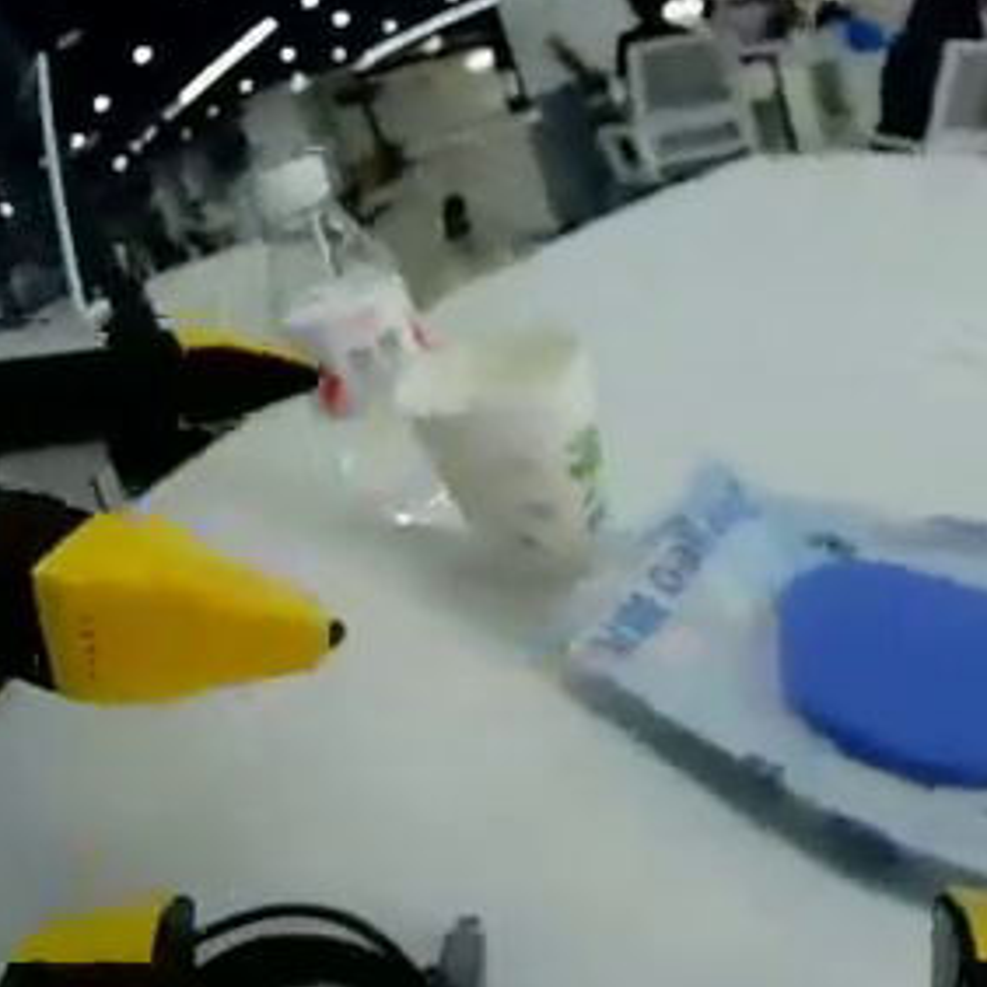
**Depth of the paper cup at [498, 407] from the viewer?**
23.2 cm

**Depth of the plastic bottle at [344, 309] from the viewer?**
28.2 cm

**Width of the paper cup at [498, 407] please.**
5.7 cm

